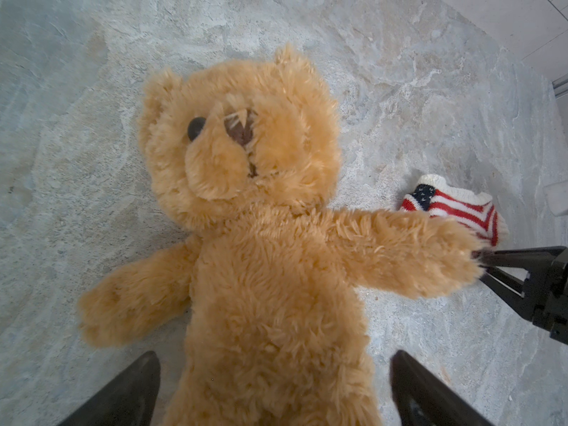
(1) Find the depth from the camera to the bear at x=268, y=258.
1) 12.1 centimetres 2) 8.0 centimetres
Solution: 1) 12.1 centimetres
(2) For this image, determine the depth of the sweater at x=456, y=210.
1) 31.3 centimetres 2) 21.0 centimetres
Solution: 1) 31.3 centimetres
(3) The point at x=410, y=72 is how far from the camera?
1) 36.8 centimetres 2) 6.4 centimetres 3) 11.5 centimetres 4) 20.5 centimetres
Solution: 1) 36.8 centimetres
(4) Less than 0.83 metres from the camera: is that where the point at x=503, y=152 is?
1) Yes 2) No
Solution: 1) Yes
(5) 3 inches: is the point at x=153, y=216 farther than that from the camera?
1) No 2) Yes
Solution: 2) Yes
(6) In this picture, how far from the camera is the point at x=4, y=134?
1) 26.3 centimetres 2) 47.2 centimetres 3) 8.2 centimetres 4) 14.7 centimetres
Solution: 4) 14.7 centimetres
